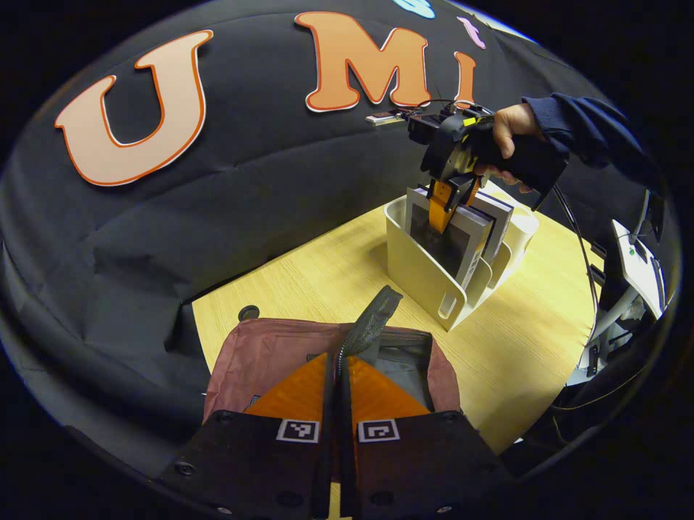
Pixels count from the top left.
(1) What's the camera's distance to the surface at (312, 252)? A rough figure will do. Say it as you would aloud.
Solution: Six hundred fourteen millimetres
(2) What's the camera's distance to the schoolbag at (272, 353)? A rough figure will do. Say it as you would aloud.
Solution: Three hundred nine millimetres
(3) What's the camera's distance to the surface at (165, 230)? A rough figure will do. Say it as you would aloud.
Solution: Three hundred forty-four millimetres
